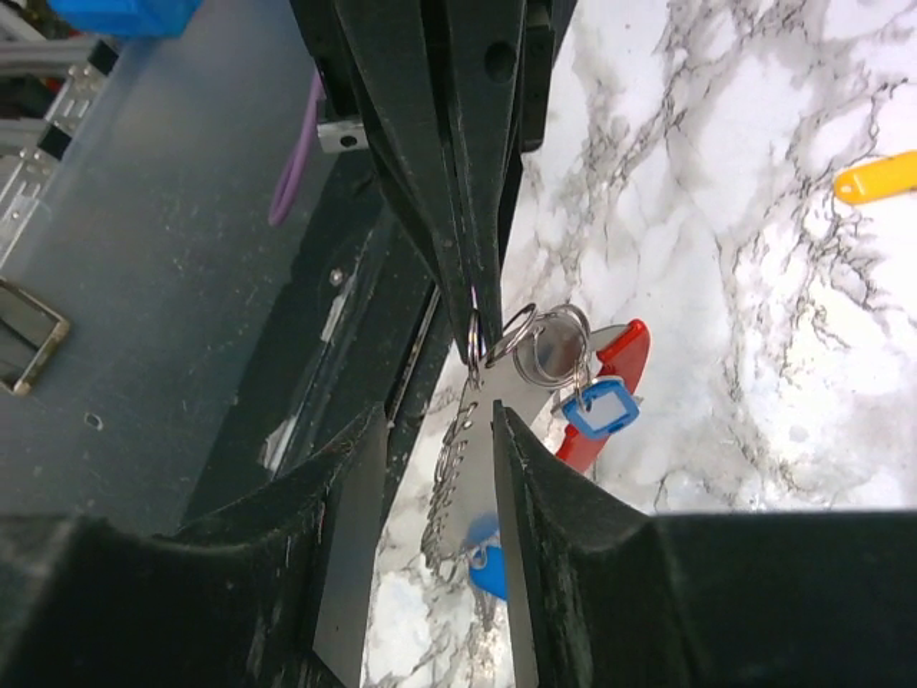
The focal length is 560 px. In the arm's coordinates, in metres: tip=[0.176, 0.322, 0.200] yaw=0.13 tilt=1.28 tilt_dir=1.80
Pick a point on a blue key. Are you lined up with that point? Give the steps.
Blue key: pixel (609, 409)
Where the gripper would land if it went straight down: (478, 446)
Error right in the image: about 0.041 m
Error up in the image: about 0.012 m
Image right, in the arm's axes = (cos(yaw), sin(yaw)) = (cos(0.13), sin(0.13)) = (0.992, 0.130)
Image up, in the arm's axes = (-sin(yaw), cos(yaw)) = (-0.130, 0.992)
Move = error right * image right + error up * image up = 0.041 * (0.992, 0.130) + 0.012 * (-0.130, 0.992) = (0.039, 0.017) m
Goal = tip + move = (0.176, 0.322) + (0.039, 0.017) = (0.215, 0.339) m
Distance to move = sqrt(0.039^2 + 0.017^2) = 0.043 m
Lined up (within 0.02 m)? 0.043 >= 0.02, so no
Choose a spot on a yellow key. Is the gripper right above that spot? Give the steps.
Yellow key: pixel (886, 178)
Where the gripper would land if it went straight down: (478, 446)
Error right in the image: about 0.194 m
Error up in the image: about 0.160 m
Image right, in the arm's axes = (cos(yaw), sin(yaw)) = (cos(0.13), sin(0.13)) = (0.992, 0.130)
Image up, in the arm's axes = (-sin(yaw), cos(yaw)) = (-0.130, 0.992)
Move = error right * image right + error up * image up = 0.194 * (0.992, 0.130) + 0.160 * (-0.130, 0.992) = (0.172, 0.184) m
Goal = tip + move = (0.176, 0.322) + (0.172, 0.184) = (0.348, 0.506) m
Distance to move = sqrt(0.172^2 + 0.184^2) = 0.252 m
Lined up (within 0.02 m)? 0.252 >= 0.02, so no
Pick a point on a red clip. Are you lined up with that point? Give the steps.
Red clip: pixel (625, 357)
Where the gripper would land if it went straight down: (478, 446)
Error right in the image: about 0.047 m
Error up in the image: about 0.031 m
Image right, in the arm's axes = (cos(yaw), sin(yaw)) = (cos(0.13), sin(0.13)) = (0.992, 0.130)
Image up, in the arm's axes = (-sin(yaw), cos(yaw)) = (-0.130, 0.992)
Move = error right * image right + error up * image up = 0.047 * (0.992, 0.130) + 0.031 * (-0.130, 0.992) = (0.043, 0.037) m
Goal = tip + move = (0.176, 0.322) + (0.043, 0.037) = (0.219, 0.359) m
Distance to move = sqrt(0.043^2 + 0.037^2) = 0.057 m
Lined up (within 0.02 m)? 0.057 >= 0.02, so no
